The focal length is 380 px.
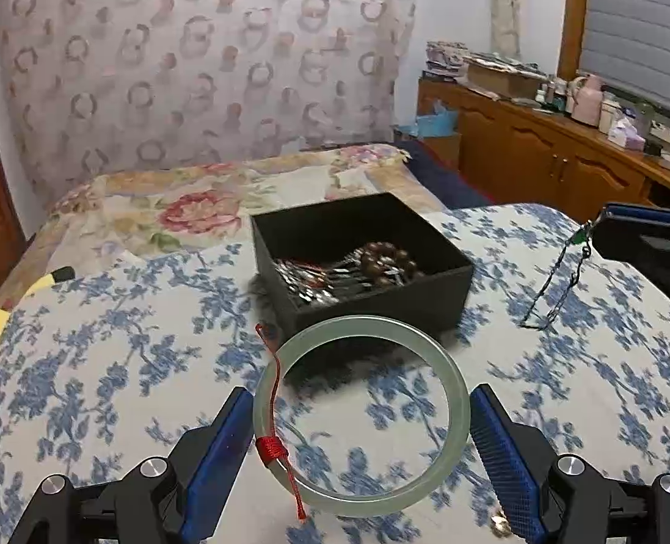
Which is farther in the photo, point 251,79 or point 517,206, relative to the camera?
point 251,79

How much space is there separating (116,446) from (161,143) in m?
1.960

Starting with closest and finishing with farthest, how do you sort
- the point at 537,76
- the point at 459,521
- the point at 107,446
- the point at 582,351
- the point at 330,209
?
the point at 459,521 < the point at 107,446 < the point at 582,351 < the point at 330,209 < the point at 537,76

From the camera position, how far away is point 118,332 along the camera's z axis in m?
0.266

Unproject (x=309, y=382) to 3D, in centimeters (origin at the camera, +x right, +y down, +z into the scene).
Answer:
(-1.7, 7.1, 23.4)

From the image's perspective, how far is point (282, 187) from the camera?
1.175m

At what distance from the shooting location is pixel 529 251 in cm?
36.6

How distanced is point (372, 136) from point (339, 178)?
1.088m

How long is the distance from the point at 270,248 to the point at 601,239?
0.250 m

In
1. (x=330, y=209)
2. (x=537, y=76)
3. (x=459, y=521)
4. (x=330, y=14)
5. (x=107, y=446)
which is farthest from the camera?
(x=330, y=14)

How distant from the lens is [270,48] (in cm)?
171.9

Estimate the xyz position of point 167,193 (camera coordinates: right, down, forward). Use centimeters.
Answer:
(-56.6, -26.8, 116.3)

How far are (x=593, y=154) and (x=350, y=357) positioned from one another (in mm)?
1408

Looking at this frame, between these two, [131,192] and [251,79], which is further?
[251,79]

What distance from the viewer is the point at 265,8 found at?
158.1 cm

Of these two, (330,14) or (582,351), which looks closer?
(582,351)

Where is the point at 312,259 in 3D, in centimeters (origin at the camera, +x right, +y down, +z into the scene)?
(-2.0, -1.1, 33.5)

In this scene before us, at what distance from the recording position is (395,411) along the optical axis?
0.706 ft

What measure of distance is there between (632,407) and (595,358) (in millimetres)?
54

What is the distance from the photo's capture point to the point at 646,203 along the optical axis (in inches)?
37.88

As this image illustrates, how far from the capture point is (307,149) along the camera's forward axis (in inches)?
83.62

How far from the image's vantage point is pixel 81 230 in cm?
90.9

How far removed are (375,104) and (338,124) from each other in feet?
0.819
